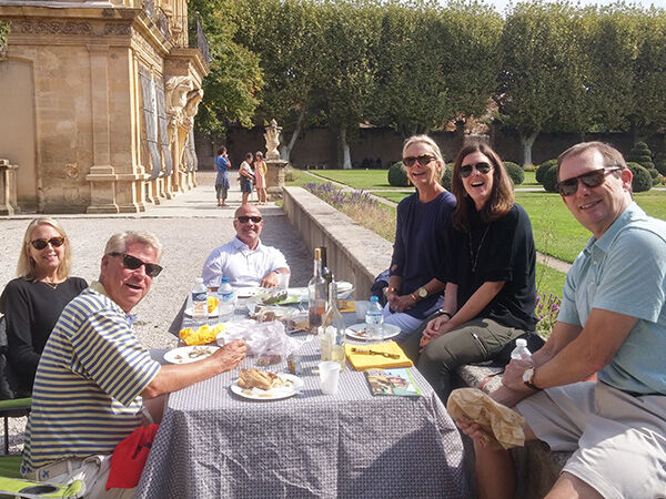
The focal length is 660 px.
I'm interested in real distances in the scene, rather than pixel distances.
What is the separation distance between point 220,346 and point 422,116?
44964mm

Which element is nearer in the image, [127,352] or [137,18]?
[127,352]

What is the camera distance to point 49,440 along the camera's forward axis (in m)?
2.70

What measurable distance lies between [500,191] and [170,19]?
21890 mm

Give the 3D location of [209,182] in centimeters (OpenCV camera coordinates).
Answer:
(-639, -347, 3406)

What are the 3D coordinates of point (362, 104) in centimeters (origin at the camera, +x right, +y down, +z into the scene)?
(201, -992, 4516)

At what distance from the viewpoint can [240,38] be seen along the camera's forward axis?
43.1 metres

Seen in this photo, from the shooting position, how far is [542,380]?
2.70m

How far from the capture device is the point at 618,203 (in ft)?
8.55

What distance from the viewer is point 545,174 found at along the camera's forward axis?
2408 centimetres

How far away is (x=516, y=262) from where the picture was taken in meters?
3.68

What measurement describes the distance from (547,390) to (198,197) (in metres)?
21.9

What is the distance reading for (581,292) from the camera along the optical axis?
275 cm

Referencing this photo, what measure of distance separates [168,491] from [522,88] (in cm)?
4924

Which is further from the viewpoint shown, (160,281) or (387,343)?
(160,281)

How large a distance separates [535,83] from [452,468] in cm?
4878

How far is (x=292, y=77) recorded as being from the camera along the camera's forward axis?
44.2 metres

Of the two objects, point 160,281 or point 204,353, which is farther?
point 160,281

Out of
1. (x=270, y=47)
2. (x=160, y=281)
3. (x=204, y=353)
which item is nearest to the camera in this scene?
(x=204, y=353)

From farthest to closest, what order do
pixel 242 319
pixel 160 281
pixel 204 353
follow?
pixel 160 281, pixel 242 319, pixel 204 353

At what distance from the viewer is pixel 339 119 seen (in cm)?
4662

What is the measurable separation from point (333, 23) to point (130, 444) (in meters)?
45.1

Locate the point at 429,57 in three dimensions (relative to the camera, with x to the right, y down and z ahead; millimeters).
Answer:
(6789, -13617, 46625)
